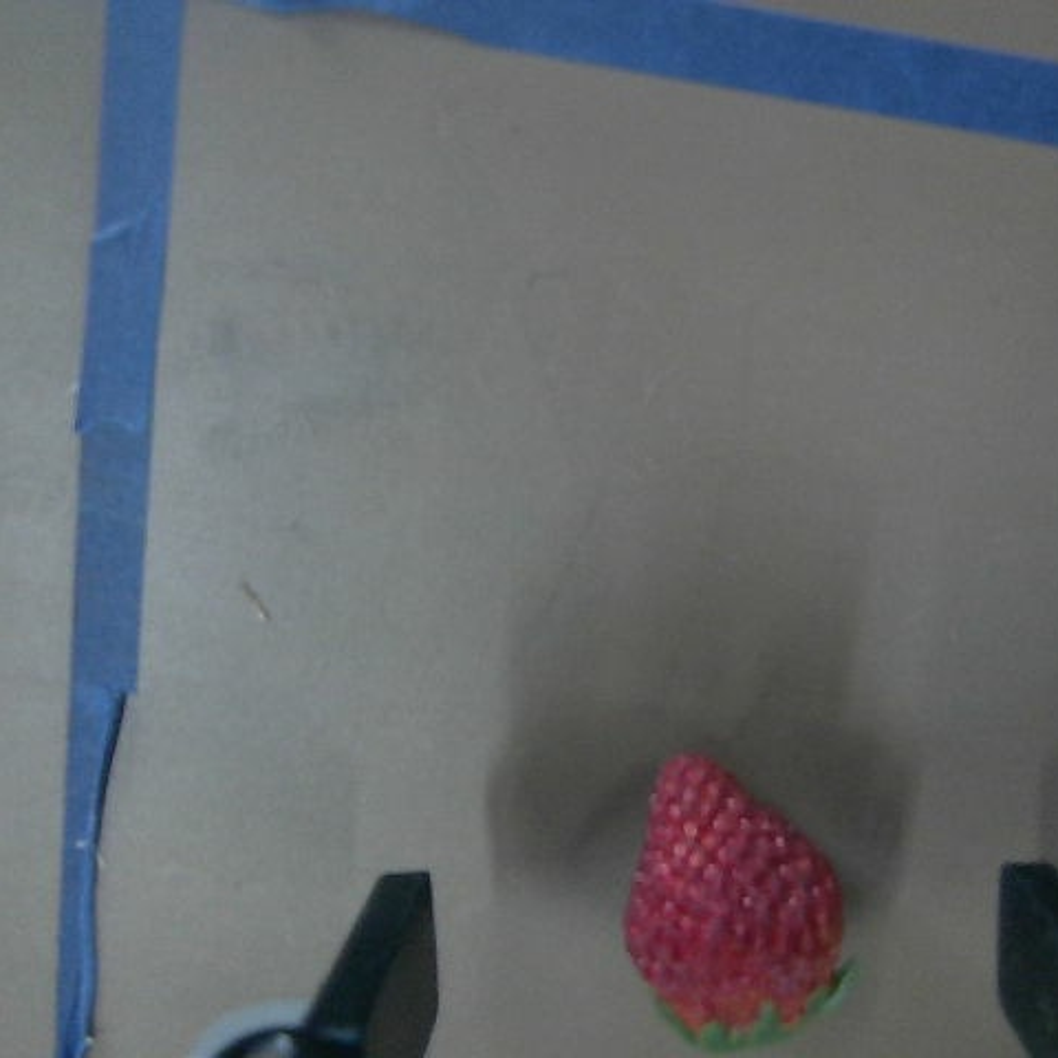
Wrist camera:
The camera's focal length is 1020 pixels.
Query: width of the strawberry?
Result: 0.032 m
Query: Depth of the strawberry from the viewer?
Result: Depth: 0.137 m.
